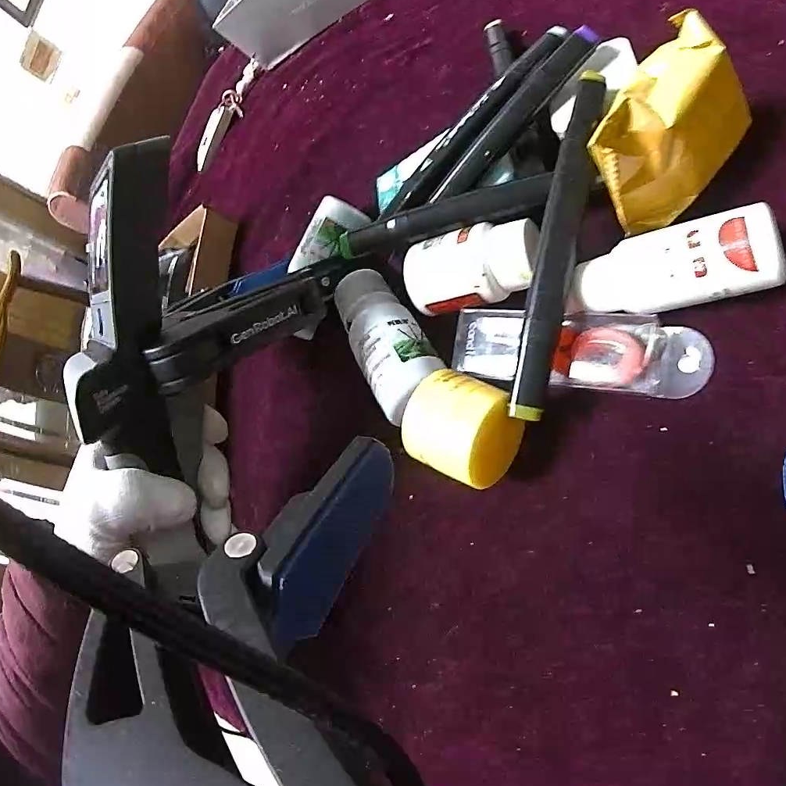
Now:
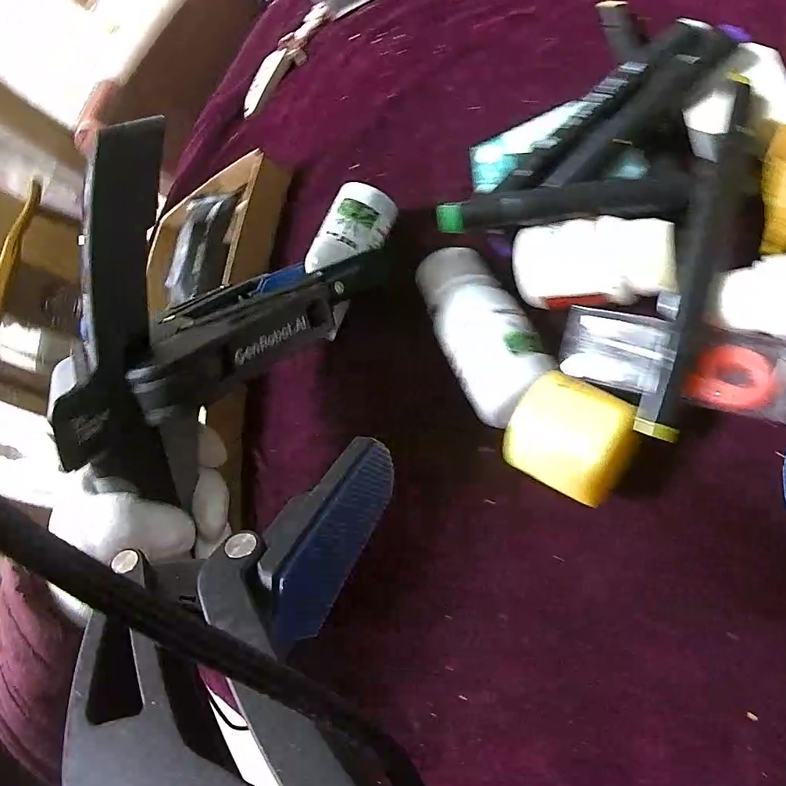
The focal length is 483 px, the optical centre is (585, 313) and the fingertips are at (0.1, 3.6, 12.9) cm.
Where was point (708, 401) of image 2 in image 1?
[577, 382]
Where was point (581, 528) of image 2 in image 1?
[484, 513]
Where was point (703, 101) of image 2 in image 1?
[565, 102]
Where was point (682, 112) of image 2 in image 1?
[549, 116]
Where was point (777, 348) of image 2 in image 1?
[641, 324]
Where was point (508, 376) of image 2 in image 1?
[401, 380]
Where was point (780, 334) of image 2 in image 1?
[638, 310]
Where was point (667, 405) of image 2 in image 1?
[526, 388]
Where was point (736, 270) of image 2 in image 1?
[598, 257]
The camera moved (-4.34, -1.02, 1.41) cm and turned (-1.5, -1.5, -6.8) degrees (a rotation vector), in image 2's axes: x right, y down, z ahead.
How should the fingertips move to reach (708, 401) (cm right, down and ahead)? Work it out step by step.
In image 1: (577, 382)
Lens distortion: small
Corrected for the turn = (577, 382) rotated by (1.5, 1.5, 6.8) degrees = (582, 368)
Shift in x = 582 − 708 = -126 px
Pixels from centre = 582 − 585 = -3 px
Depth = (focal length × move right − pixels from centre × move ahead) ÷ shift = (483 × (-4.34) − (-3) × 1.41) ÷ (-126) = (-2096.22 − (-4.23)) ÷ (-126) = -2091.99 ÷ (-126) = 16.6 cm
Right of the camera ≈ 4.4 cm
Down from the camera ≈ 3.2 cm
Offset = (right, down, depth) − fingertips = (4.4, 3.2, 16.6) − (0.1, 3.6, 12.9) = (4.3, -0.4, 3.7) cm
Is that point where the fingertips would close? no
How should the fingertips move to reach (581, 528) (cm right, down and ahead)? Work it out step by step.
In image 1: (484, 513)
Lens distortion: too large to triangulate
Depth ≈ 17.3 cm
Right of the camera ≈ -0.1 cm
Down from the camera ≈ 8.3 cm
Offset = (right, down, depth) − fingertips = (-0.1, 8.3, 17.3) − (0.1, 3.6, 12.9) = (-0.2, 4.7, 4.4) cm
Is that point where the fingertips would close? no
